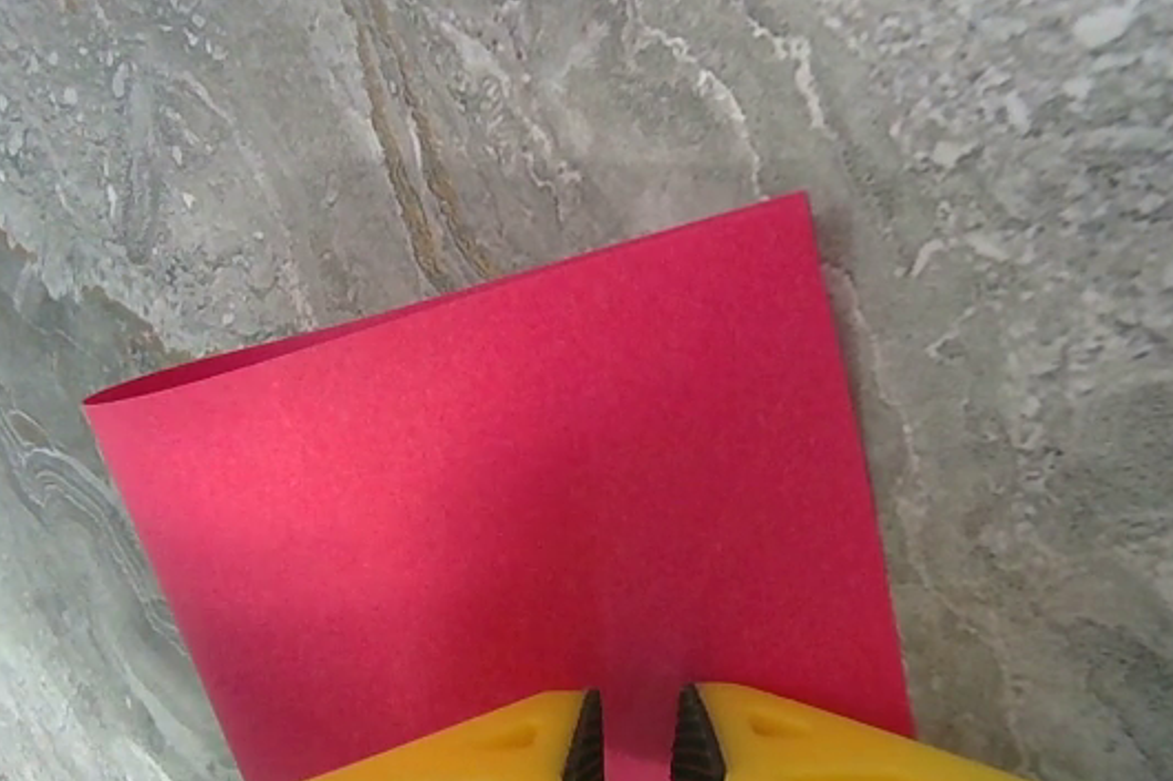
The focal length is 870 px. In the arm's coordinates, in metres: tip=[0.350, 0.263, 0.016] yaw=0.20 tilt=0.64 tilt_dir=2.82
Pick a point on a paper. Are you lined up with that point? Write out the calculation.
Paper: at (574, 474)
Going straight down, the gripper lands at: (648, 726)
Gap right in the image ≈ -0.002 m
Gap up in the image ≈ 0.029 m
Image right, in the arm's axes = (cos(yaw), sin(yaw)) = (cos(0.20), sin(0.20)) = (0.980, 0.199)
Image up, in the arm's axes = (-sin(yaw), cos(yaw)) = (-0.199, 0.980)
Move = gap right · image right + gap up · image up = -0.002 · (0.980, 0.199) + 0.029 · (-0.199, 0.980) = (-0.008, 0.028) m
New position = tip + move = (0.350, 0.263) + (-0.008, 0.028) = (0.342, 0.291) m
Length of the move = √((-0.008)² + 0.028²) = 0.029 m
Lined up (within 0.02 m)? 0.029 ≥ 0.02, so no
